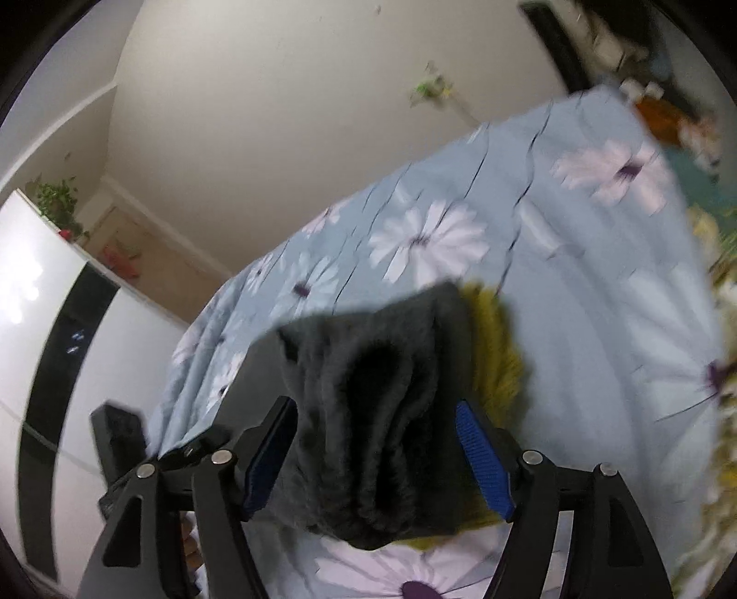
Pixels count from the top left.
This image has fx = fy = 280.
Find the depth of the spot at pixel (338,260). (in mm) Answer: ~473 millimeters
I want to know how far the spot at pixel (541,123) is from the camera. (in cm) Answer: ~28.8 centimeters
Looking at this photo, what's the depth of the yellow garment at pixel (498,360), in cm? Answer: ~17.9 centimeters
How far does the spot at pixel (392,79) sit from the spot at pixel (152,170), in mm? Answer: ~1976 millimeters
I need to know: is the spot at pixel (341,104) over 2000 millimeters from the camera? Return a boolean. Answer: false
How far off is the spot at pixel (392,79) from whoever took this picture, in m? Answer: ~0.963 meters
